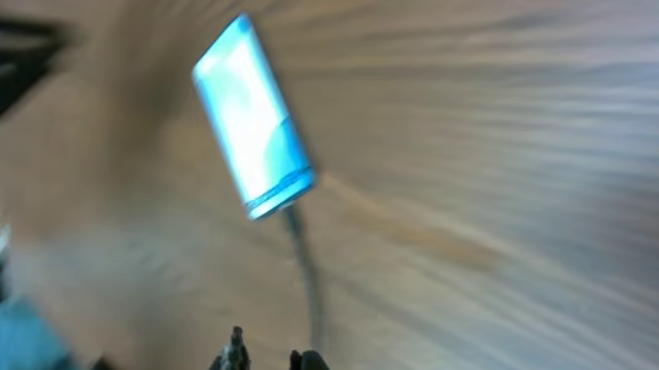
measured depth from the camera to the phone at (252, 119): 38.1 centimetres.
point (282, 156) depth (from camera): 36.4 centimetres.
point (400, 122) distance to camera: 31.2 centimetres.
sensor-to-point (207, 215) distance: 44.4 centimetres.
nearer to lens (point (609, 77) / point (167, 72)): Point (609, 77).
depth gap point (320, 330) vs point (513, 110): 9.9 centimetres.
